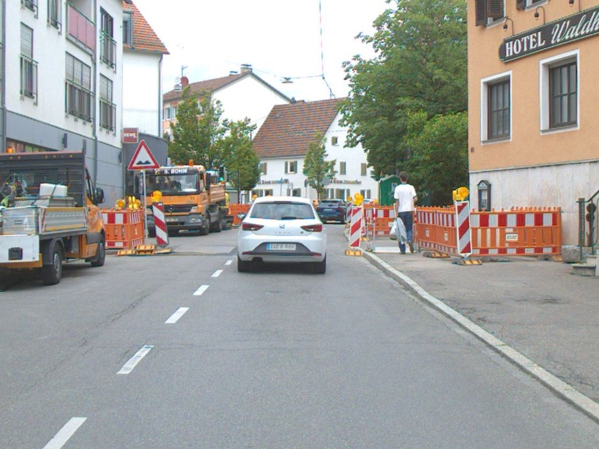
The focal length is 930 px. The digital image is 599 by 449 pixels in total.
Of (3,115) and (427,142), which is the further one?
(427,142)

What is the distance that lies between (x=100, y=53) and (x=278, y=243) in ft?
83.0

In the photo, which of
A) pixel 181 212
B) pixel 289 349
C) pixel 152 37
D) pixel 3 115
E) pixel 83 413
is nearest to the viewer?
pixel 83 413

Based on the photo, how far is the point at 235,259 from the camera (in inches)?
844

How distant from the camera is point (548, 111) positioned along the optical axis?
68.4 ft

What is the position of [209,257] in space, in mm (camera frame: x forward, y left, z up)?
(22453, 2167, -754)

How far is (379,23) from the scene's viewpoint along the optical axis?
112 ft

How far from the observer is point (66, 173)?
60.2 feet

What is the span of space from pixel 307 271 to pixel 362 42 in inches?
780

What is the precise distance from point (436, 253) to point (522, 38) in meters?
5.20

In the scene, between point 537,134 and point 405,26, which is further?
point 405,26

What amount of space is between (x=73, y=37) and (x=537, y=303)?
87.0 feet

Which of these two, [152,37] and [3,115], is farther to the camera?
[152,37]

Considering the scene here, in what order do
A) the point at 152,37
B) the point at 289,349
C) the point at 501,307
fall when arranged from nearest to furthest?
the point at 289,349
the point at 501,307
the point at 152,37

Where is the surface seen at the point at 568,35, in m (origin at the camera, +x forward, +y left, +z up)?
(19.81, -5.79, 3.88)

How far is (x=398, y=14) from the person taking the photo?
3727 cm

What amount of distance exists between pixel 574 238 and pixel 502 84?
15.7 ft

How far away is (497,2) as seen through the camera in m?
22.3

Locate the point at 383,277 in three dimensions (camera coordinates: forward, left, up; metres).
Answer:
(17.62, -1.60, -0.95)

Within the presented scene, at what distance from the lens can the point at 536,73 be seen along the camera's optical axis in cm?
2112

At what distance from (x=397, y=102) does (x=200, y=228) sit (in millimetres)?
8897

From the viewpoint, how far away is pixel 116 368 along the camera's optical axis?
8.13m

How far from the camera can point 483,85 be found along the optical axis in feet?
77.0
